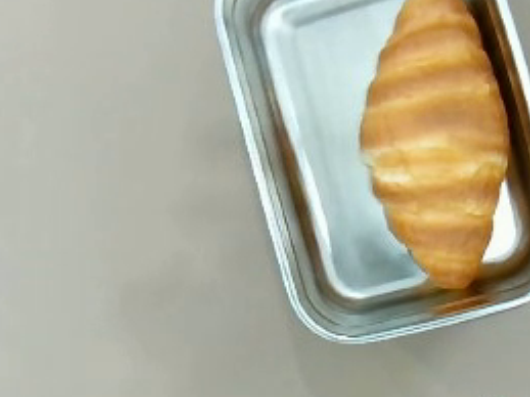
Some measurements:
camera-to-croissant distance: 32.2 centimeters.
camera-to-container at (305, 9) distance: 37.2 centimeters.
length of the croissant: 12.9 centimeters.
